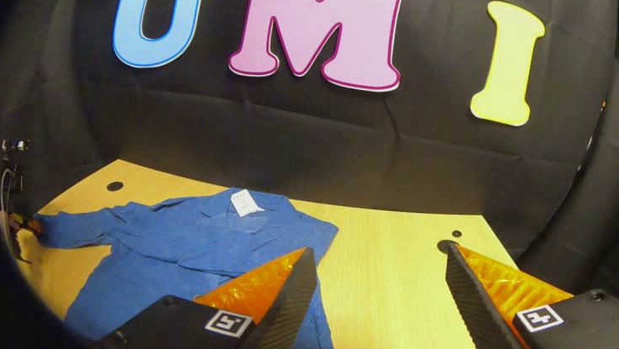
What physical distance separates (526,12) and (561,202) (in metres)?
0.626

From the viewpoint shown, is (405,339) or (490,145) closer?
(405,339)

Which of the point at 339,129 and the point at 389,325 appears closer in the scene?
the point at 389,325

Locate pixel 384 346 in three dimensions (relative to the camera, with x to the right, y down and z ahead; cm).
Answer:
(8.0, 27.3, 28.8)

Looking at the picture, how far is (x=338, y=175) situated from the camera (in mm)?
599

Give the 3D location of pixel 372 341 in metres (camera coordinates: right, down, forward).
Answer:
(0.067, 0.266, 0.298)

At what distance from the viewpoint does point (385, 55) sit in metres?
0.437

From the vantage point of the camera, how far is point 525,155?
1.605ft

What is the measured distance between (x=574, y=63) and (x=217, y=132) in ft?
2.954

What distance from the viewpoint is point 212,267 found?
0.399 m

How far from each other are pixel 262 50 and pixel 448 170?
0.497 metres

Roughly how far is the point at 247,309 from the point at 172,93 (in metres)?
0.616

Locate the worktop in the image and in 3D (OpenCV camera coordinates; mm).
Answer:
(388, 280), at (124, 210, 415)

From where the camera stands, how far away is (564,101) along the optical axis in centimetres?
40.1

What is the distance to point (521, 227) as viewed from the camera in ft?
1.988

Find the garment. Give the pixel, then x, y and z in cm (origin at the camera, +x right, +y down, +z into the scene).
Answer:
(186, 240), at (-23.5, 14.1, 45.4)

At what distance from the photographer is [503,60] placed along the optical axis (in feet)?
1.298

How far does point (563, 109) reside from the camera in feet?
1.349
